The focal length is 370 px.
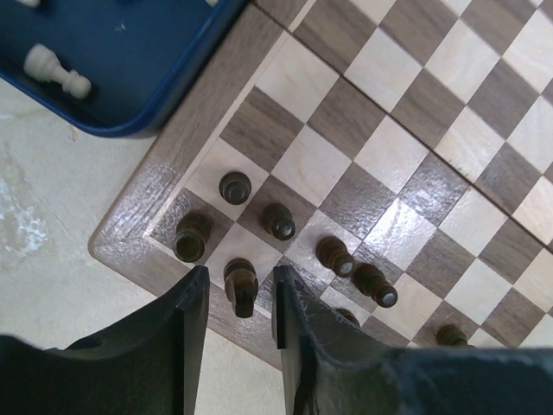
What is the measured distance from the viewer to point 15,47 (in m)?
0.177

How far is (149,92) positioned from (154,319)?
13.7cm

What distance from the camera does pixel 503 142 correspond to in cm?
19.9

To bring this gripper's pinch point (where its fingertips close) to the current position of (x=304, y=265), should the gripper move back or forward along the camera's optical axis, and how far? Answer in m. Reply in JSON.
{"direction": "forward", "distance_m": 0.047}

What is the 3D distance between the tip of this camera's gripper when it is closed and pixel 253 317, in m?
0.059

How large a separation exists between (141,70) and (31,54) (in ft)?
0.159

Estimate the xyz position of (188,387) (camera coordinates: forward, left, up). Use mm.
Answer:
(110, 26, -54)

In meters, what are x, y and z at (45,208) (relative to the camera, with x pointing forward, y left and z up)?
(0.195, 0.125, -0.001)

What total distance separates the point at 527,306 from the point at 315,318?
19.1 centimetres

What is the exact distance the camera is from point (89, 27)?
181 millimetres

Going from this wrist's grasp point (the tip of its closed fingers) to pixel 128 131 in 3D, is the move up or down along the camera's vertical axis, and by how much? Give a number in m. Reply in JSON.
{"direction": "up", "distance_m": 0.056}

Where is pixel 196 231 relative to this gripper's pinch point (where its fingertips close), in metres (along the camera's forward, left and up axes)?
(0.010, 0.022, 0.016)

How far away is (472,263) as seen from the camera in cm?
20.9

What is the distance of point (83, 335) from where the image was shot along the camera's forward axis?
0.209 metres

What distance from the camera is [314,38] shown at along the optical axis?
176 millimetres

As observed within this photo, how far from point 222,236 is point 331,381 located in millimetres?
143

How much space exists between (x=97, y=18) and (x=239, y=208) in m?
0.118

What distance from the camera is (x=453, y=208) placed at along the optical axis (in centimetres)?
20.2

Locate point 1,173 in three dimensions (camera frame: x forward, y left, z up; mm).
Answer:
(189, 144, 18)

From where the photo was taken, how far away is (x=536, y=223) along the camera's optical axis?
211 mm

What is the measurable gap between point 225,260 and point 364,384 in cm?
15.0

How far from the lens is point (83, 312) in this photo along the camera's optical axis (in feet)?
0.680
